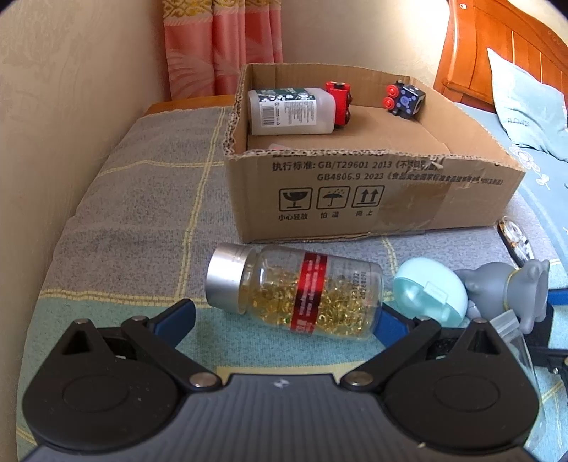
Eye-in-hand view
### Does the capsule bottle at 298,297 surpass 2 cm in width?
Yep.

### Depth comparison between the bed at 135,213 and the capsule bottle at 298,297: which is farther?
The bed is the more distant one.

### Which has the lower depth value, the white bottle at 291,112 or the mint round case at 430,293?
the mint round case

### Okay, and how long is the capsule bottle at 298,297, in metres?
About 0.089 m.

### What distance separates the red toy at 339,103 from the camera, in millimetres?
Estimated at 251 mm.

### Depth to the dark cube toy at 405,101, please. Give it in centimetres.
Roughly 29.5 cm from the viewpoint.

